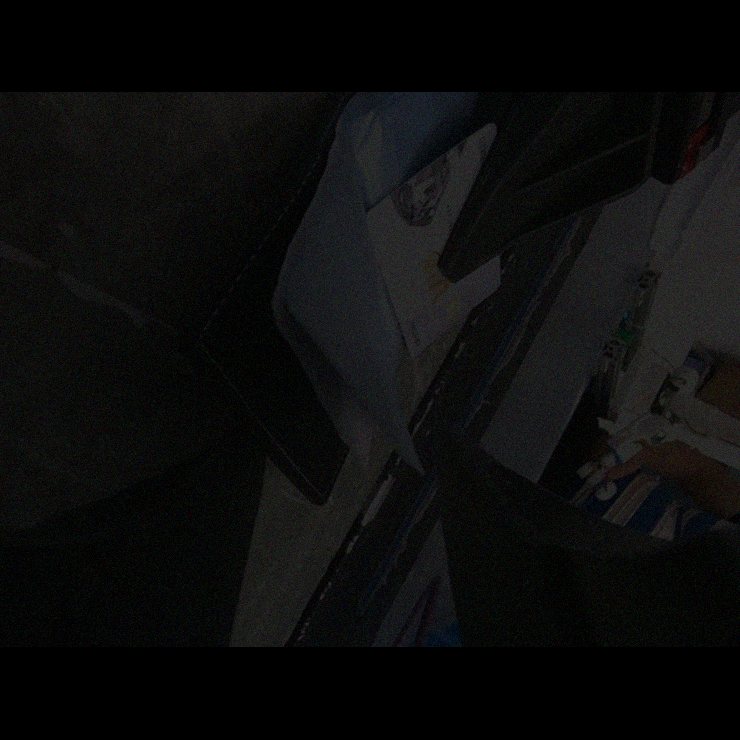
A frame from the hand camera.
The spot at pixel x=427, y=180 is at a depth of 16 centimetres.
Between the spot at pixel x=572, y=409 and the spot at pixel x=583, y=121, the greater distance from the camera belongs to the spot at pixel x=572, y=409.
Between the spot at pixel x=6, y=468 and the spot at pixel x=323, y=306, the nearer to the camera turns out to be the spot at pixel x=6, y=468.
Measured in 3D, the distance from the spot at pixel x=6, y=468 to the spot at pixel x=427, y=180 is 13 centimetres.
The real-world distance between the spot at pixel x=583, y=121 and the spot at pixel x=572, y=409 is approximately 62 centimetres.
